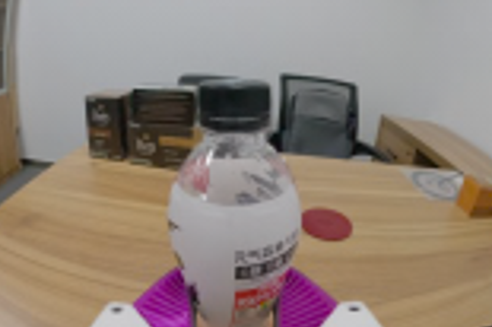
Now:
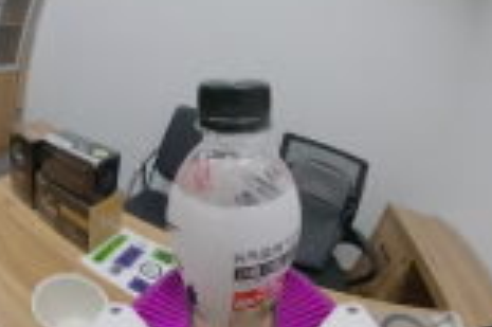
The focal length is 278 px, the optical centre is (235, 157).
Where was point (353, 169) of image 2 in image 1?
[345, 91]
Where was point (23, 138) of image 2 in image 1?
[105, 98]
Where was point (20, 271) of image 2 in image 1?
[144, 197]
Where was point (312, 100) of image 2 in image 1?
[294, 45]
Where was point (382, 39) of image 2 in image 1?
out of view
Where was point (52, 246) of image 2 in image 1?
[158, 175]
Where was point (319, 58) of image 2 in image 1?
[291, 9]
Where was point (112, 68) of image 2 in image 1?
[104, 62]
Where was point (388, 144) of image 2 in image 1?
[368, 68]
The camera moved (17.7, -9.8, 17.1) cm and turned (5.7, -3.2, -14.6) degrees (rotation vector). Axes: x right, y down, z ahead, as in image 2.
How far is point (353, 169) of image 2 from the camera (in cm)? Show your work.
Match in image 1: (345, 91)
Lens distortion: too large to triangulate
Estimated depth ≈ 118.1 cm
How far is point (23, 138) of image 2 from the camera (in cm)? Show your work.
Match in image 1: (105, 98)
Lens distortion: too large to triangulate
Estimated depth ≈ 39.6 cm
